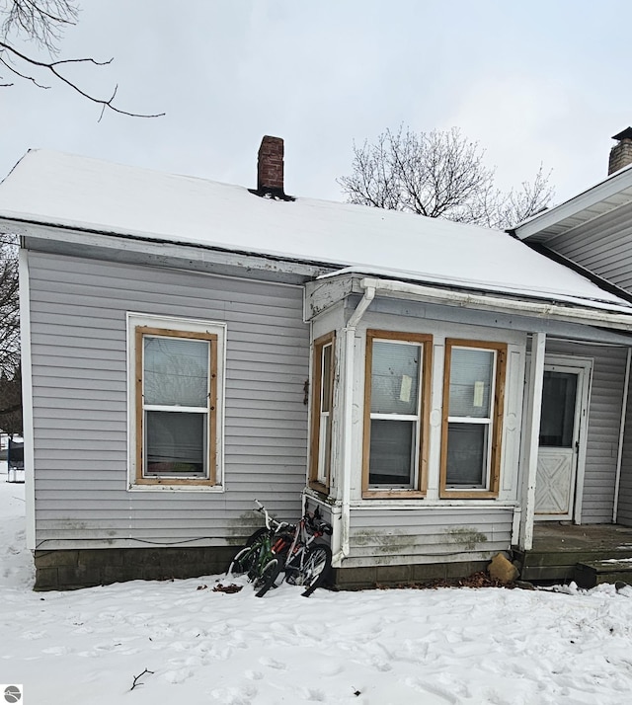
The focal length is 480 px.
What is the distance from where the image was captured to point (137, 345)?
16.4 feet

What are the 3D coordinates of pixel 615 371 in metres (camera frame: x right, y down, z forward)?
(4.33, 0.28, 6.98)

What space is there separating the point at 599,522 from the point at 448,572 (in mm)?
3156

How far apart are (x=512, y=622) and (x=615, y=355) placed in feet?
15.2

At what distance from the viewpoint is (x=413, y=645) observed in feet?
11.4

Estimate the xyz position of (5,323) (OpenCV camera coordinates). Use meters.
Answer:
(-9.09, -0.85, 14.12)

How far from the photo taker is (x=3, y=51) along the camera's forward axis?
319 centimetres

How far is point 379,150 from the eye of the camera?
70.4ft

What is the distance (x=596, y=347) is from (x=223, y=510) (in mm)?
5571

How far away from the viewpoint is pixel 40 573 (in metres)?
4.76

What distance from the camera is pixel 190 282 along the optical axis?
202 inches

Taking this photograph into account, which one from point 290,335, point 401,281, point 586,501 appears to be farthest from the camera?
point 586,501

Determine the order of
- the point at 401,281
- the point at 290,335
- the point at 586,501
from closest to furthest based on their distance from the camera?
the point at 401,281 < the point at 290,335 < the point at 586,501

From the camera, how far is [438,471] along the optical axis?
509 centimetres

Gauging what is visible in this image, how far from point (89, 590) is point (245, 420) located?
2217 millimetres

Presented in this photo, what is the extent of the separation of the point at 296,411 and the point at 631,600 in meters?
3.72

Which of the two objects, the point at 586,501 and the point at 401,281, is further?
the point at 586,501

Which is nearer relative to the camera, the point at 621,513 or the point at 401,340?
the point at 401,340

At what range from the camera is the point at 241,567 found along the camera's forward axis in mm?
5066

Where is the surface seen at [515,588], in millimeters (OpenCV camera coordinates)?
(2014, 2382, 4859)

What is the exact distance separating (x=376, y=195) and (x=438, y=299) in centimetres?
1758

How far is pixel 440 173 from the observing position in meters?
20.3

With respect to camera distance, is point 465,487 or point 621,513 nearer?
point 465,487
